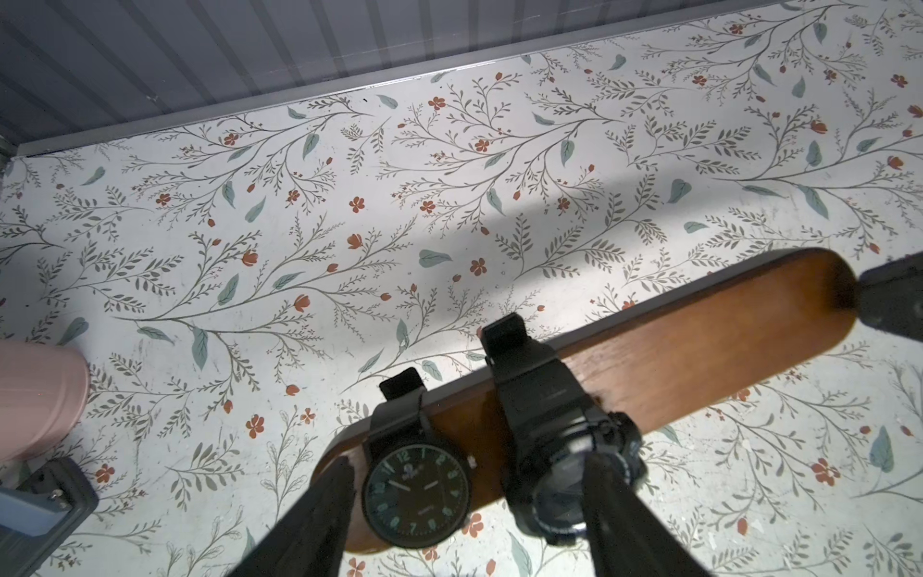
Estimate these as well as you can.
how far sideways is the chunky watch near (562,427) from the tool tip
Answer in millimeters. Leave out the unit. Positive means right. +34
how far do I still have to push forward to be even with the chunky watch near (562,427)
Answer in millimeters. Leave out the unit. 15
